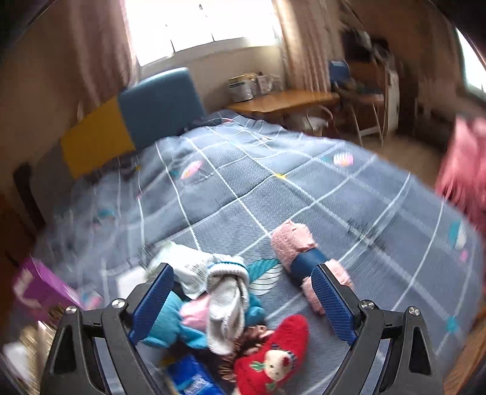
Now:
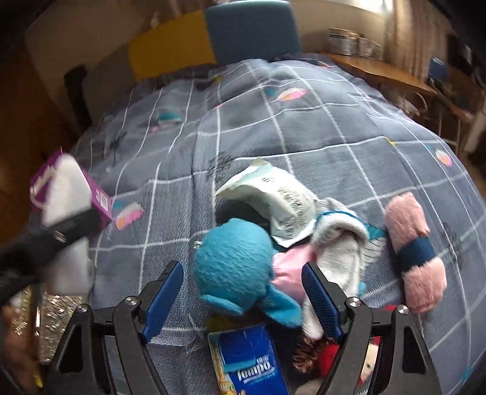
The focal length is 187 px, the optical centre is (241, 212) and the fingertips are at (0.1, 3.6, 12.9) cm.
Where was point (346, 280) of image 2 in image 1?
[230, 309]
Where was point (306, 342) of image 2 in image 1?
[224, 359]
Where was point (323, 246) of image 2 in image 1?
[211, 291]
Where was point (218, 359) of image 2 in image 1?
[171, 384]
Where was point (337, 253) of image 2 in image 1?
[220, 293]
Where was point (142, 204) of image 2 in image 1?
[99, 291]
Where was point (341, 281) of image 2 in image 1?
[226, 311]
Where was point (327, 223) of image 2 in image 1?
[207, 275]
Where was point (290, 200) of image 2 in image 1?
[189, 266]
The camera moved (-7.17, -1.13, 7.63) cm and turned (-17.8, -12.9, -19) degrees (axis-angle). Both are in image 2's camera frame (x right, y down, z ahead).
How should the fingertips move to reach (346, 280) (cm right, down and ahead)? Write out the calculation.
In image 1: (230, 309)
Lens distortion: too large to triangulate
Estimated depth ≈ 11.6 cm
Right of the camera ≈ 7.8 cm
Down from the camera ≈ 5.0 cm
From the fingertips = (right, down, depth) - fingertips = (7.8, 5.0, 11.6) - (0.1, 3.6, 12.9) = (7.7, 1.4, -1.3) cm
Between the fingers? no
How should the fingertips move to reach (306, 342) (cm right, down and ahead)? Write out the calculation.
In image 1: (224, 359)
Lens distortion: too large to triangulate
Estimated depth ≈ 11.7 cm
Right of the camera ≈ 5.2 cm
Down from the camera ≈ 10.5 cm
From the fingertips = (right, down, depth) - fingertips = (5.2, 10.5, 11.7) - (0.1, 3.6, 12.9) = (5.1, 6.9, -1.2) cm
Between the fingers? no
